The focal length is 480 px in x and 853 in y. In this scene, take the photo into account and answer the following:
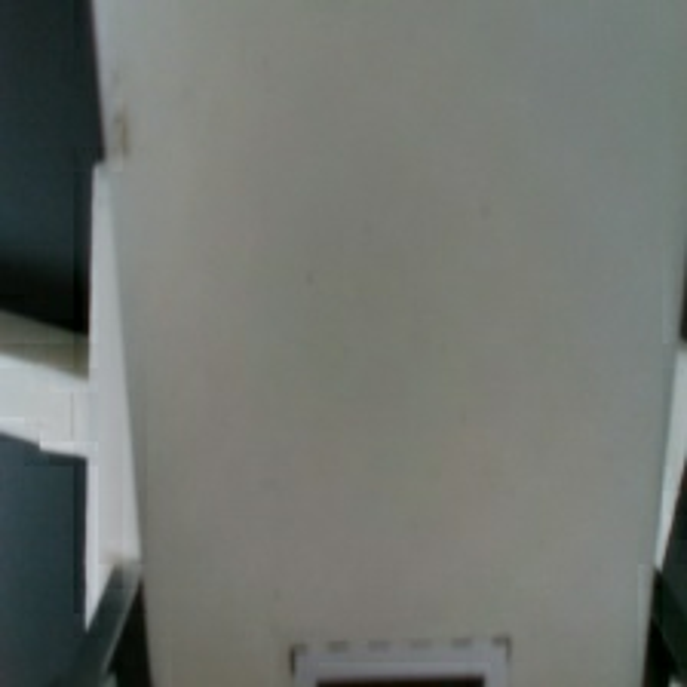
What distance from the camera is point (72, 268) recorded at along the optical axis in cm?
23.1

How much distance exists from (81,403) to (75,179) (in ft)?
0.200

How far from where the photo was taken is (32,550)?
250 mm

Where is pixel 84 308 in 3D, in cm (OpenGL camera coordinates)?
(-12.6, 0.8, -23.2)

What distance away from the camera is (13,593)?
25.4 cm

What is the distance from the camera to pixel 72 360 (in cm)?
21.3

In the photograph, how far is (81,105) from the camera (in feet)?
0.720

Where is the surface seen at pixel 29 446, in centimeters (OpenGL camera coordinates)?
(-15.9, -3.0, -24.2)

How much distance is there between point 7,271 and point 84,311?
0.038 meters

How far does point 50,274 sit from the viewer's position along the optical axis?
23.1 centimetres

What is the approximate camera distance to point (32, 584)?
253 millimetres

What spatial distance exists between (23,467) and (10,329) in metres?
0.047

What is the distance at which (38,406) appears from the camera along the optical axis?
207 millimetres

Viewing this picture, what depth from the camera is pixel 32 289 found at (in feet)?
0.761

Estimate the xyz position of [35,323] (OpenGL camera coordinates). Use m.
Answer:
(-0.147, 0.004, -0.229)
